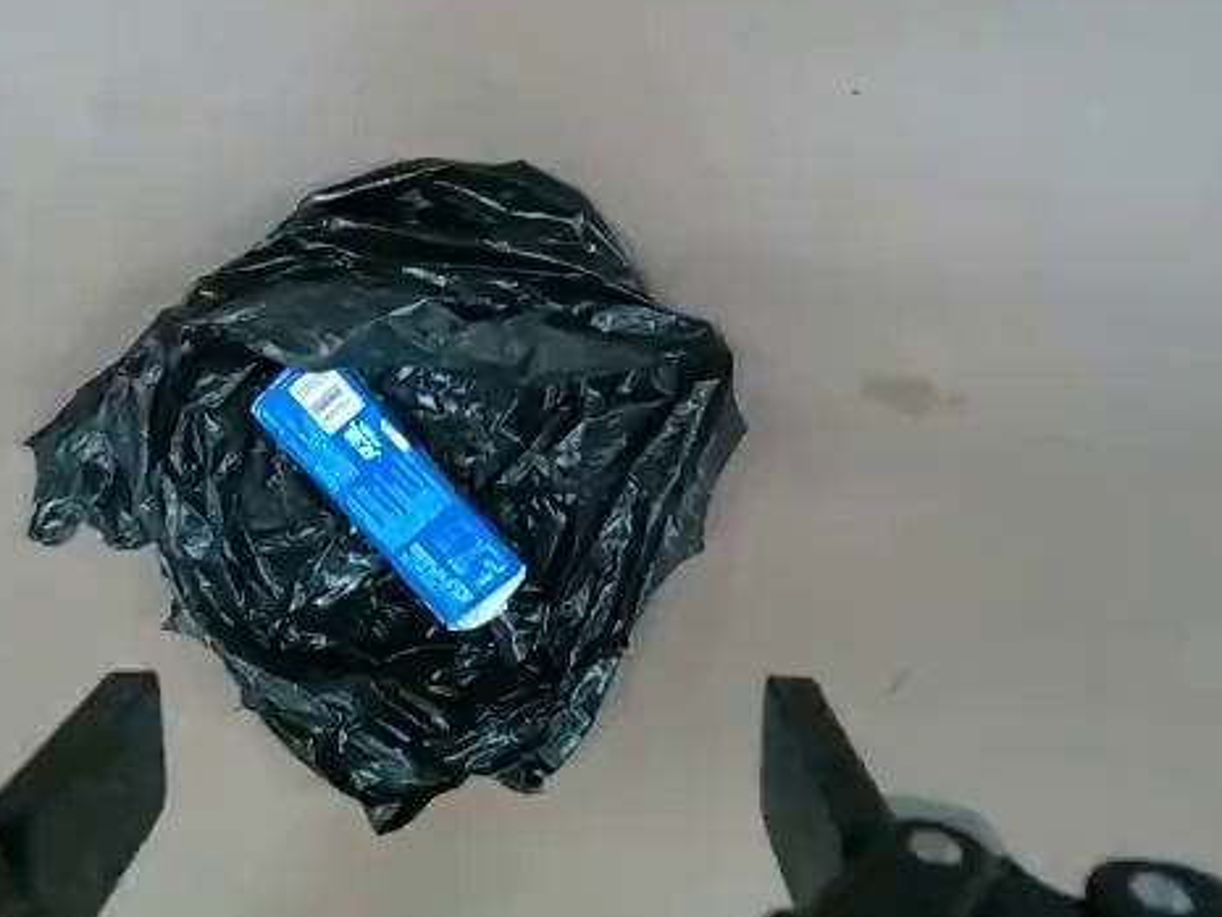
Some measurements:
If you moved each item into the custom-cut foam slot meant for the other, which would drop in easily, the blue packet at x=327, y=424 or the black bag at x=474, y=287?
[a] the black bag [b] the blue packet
[b] the blue packet

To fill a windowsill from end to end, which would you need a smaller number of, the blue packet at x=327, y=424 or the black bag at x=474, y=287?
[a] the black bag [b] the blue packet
[a] the black bag

